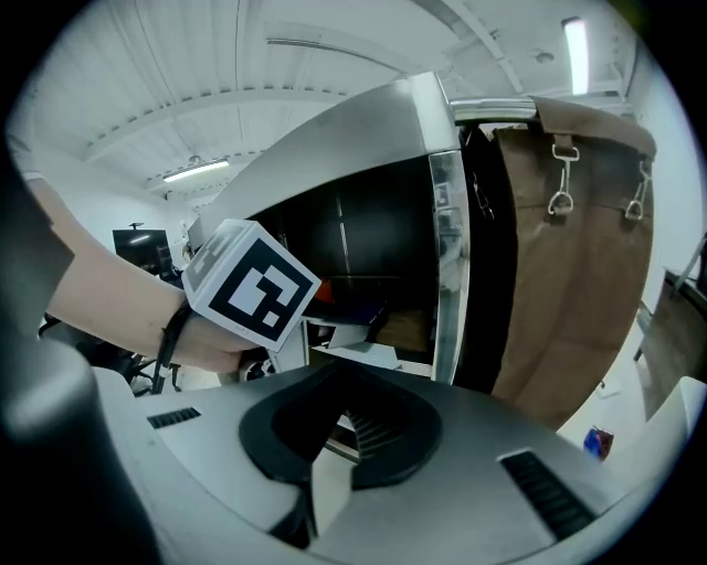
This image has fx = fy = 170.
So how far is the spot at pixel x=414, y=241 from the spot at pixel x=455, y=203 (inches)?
17.8
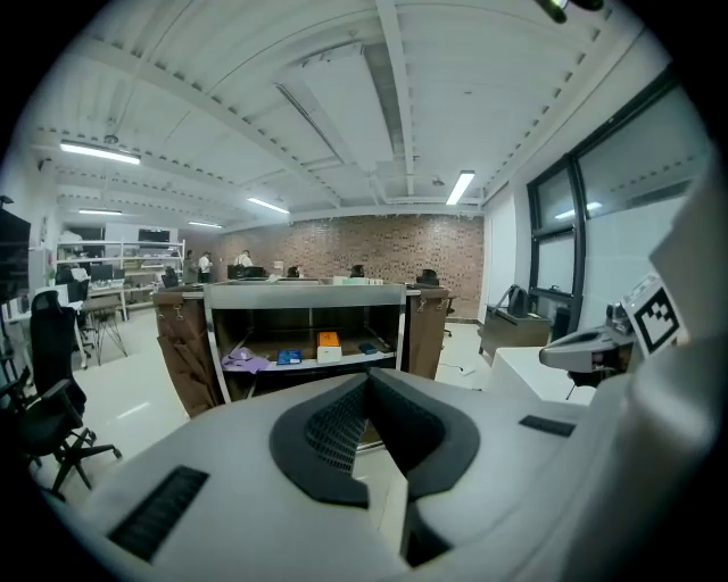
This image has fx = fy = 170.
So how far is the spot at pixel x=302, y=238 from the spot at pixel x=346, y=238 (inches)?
49.6
